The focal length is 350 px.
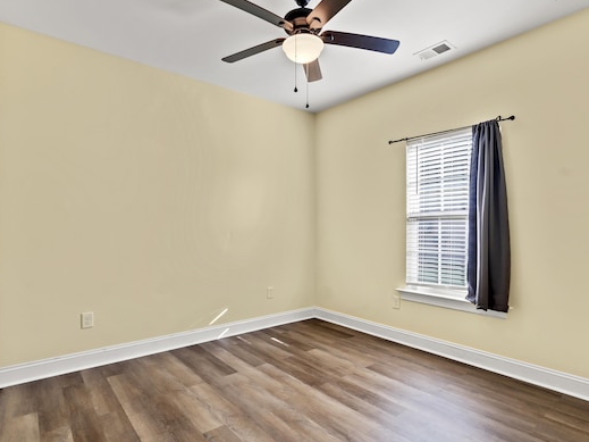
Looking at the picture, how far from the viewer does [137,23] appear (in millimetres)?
2607

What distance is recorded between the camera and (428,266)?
3.44 meters

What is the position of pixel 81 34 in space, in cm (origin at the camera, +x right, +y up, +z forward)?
(-171, 149, 275)

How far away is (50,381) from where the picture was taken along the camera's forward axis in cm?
267

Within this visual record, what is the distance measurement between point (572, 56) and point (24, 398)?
460 centimetres

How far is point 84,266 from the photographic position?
293cm

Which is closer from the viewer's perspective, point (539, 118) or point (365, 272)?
point (539, 118)

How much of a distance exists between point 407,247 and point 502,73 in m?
1.75

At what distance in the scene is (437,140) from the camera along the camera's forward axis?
3.35 metres

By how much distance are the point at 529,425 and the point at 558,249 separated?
126 cm

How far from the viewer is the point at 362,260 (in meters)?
4.06

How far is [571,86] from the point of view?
2530mm

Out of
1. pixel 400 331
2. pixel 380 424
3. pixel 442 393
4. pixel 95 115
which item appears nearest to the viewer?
pixel 380 424

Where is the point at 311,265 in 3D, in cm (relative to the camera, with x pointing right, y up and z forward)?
(23, -59, 465)

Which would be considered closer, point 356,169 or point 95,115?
point 95,115

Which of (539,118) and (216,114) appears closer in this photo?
(539,118)

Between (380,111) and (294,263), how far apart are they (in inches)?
82.4

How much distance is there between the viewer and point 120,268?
10.2 ft

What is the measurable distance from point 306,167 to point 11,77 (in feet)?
10.1

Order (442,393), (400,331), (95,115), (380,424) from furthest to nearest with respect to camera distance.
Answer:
(400,331) → (95,115) → (442,393) → (380,424)

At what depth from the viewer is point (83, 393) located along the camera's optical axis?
2.48m

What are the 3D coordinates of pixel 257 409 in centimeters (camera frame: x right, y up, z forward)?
(-25, -125, 230)

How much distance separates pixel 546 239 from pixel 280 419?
234cm
